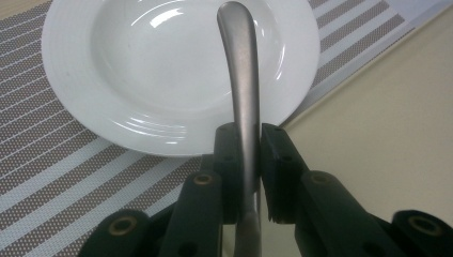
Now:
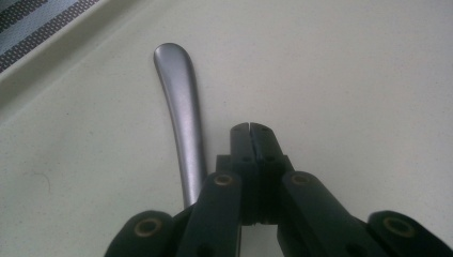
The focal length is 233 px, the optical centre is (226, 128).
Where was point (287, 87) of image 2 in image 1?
[439, 159]
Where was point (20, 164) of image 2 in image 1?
hidden
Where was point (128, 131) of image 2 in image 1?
[345, 162]
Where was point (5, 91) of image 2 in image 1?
[291, 125]
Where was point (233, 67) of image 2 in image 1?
[405, 138]
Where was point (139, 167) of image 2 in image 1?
[350, 186]
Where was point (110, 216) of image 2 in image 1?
hidden
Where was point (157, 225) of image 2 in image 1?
on the gripper
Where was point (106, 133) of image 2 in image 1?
[333, 160]
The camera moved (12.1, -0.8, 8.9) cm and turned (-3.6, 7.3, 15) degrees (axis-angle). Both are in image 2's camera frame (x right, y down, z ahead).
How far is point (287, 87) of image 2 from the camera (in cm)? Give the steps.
Match in image 1: (439, 159)
Lens distortion: small
With the camera's turn undone = (439, 159) rotated by (3.6, -7.3, -15) degrees = (389, 95)
Parallax in x = 389 - 287 = 102 px
Pixels from centre = 389 - 226 = 163 px
Depth = (focal length · move right - pixels from centre · move ahead) / parallax = (233 · 12.1 - 163 · 8.9) / 102 = (2819.3 - 1450.7) / 102 = 1368.6 / 102 = 13.4 cm
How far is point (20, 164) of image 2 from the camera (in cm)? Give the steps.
Match in image 1: hidden, so can't triangulate
Depth ≈ 10.0 cm
